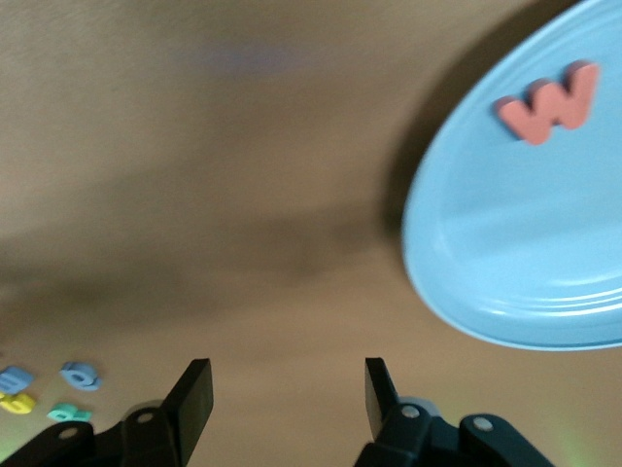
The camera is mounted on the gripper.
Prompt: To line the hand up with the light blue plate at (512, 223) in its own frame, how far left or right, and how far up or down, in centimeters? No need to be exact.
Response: It's 11 centimeters right and 6 centimeters up.

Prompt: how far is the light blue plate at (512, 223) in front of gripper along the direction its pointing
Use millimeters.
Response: About 36 millimeters, forward only.

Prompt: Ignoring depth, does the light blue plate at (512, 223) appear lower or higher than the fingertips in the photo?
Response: The light blue plate at (512, 223) is higher in the photo.

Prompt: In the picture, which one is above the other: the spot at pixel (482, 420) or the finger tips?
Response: The finger tips appear above the spot at pixel (482, 420) in the picture.

